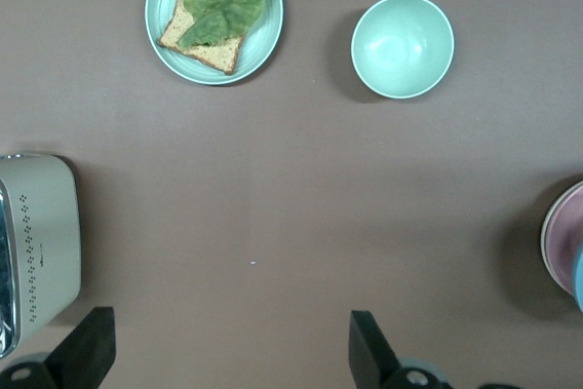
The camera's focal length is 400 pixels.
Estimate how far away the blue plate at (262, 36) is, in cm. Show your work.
Real size ~ 19.9 cm
Opposite edges: (145, 12), (282, 12)
Apparent size = 282 - 145 = 137 px
Depth = focal length * real size / apparent size = 400 * 19.9 / 137 = 58.1 cm
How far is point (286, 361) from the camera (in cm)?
64.9
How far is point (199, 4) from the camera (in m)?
0.557
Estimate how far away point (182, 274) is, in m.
0.641
